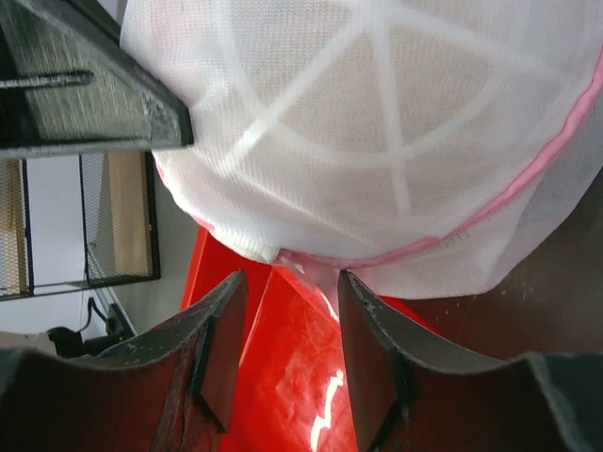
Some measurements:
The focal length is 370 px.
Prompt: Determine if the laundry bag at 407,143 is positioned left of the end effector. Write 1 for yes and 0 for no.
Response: 0

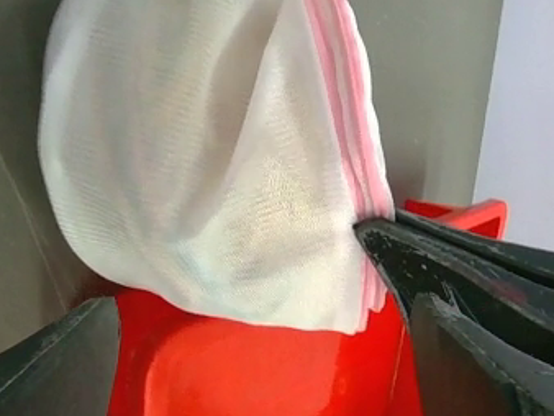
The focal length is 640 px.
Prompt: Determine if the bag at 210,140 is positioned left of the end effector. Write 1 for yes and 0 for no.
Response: 1

